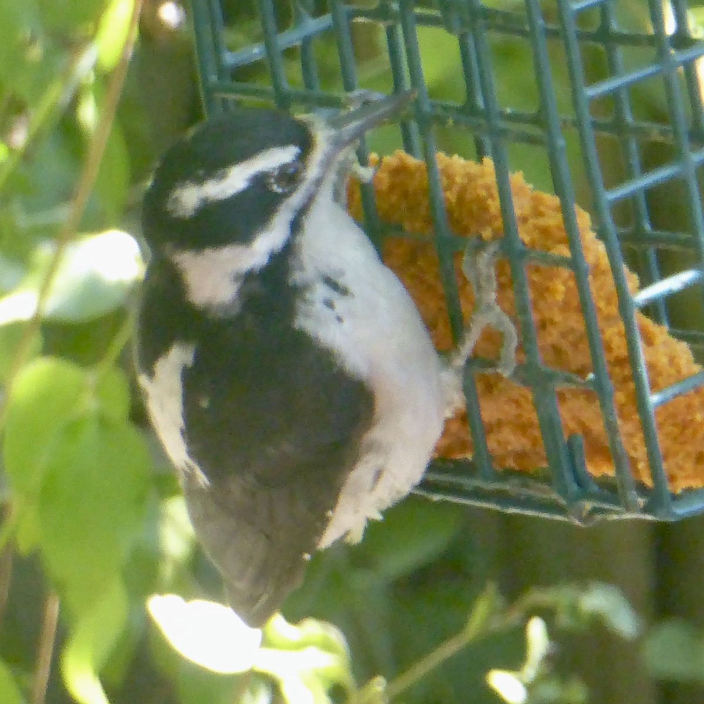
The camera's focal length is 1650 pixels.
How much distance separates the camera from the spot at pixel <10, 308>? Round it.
43 cm.

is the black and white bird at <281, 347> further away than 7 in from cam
Yes.

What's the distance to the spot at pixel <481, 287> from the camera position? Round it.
42 cm.

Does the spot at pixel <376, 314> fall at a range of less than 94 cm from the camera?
Yes.

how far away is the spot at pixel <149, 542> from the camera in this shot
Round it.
47 cm.

